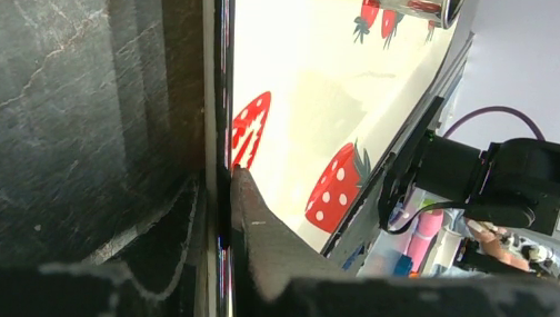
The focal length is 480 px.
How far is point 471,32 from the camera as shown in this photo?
2.444ft

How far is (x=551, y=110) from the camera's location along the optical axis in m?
0.766

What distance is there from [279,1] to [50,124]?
3.35 inches

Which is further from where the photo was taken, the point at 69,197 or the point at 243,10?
the point at 243,10

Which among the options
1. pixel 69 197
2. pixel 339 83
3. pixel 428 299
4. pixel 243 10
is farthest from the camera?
pixel 339 83

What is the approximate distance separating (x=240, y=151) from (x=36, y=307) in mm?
129

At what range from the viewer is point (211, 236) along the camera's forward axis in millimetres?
146

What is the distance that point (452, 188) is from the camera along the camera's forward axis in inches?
20.59

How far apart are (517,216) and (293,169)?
1.120ft

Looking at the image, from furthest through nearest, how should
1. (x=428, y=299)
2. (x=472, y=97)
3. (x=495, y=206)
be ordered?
(x=472, y=97)
(x=495, y=206)
(x=428, y=299)

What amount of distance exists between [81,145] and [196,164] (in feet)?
0.166

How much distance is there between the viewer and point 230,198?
0.434ft

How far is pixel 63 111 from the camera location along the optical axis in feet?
0.301

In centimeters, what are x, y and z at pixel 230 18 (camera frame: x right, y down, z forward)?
(-1.2, -3.3, 10.9)

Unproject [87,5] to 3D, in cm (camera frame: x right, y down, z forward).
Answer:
(-3.7, -2.9, 8.7)

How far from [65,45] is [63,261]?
5.2 centimetres

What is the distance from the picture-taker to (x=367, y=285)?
0.036 metres

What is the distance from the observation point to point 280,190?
21.3cm

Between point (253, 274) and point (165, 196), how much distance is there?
67 mm

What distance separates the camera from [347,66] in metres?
0.236

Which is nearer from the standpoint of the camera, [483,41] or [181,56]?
[181,56]

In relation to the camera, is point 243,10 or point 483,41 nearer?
point 243,10

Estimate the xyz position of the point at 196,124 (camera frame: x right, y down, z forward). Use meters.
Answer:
(-0.025, -0.010, 0.138)
